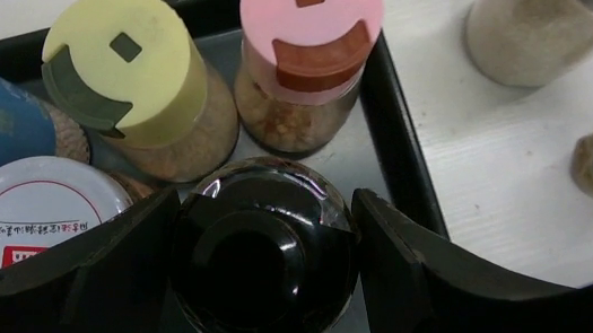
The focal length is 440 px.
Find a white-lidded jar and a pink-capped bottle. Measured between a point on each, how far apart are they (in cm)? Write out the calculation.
White-lidded jar: pixel (34, 203), depth ≈ 14.2 cm
Pink-capped bottle: pixel (311, 6), depth ≈ 14.2 cm
Difference across the image ≈ 11.0 cm
Depth difference = 14.2 - 14.2 = 0.0 cm
Total distance = √(difference across the image² + depth difference²) = √(11.0² + 0.0²) = 11.0 cm
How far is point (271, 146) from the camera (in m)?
0.236
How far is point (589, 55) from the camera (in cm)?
21.2
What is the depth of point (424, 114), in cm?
24.9
